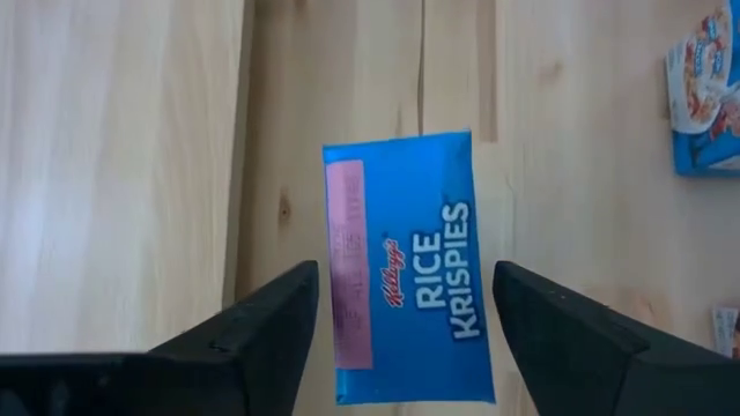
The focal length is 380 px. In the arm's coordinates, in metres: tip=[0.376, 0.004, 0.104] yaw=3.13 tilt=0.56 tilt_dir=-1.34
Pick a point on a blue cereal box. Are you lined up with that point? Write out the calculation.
Blue cereal box: pixel (412, 357)
Going straight down, the gripper lands at: (407, 276)
Offset right in the image ≈ 0.001 m
Offset up in the image ≈ -0.020 m
Image right, in the arm's axes = (cos(yaw), sin(yaw)) = (cos(3.13), sin(3.13)) = (-1.000, 0.012)
Image up, in the arm's axes = (-sin(yaw), cos(yaw)) = (-0.012, -1.000)
Move = offset right × image right + offset up × image up = 0.001 × (-1.000, 0.012) + (-0.020) × (-0.012, -1.000) = (-0.001, 0.020) m
Goal = tip + move = (0.376, 0.004) + (-0.001, 0.020) = (0.375, 0.024) m
Distance to move = √((-0.001)² + 0.020²) = 0.02002 m
Lined up (within 0.02 m)? 0.02002 ≥ 0.02, so no
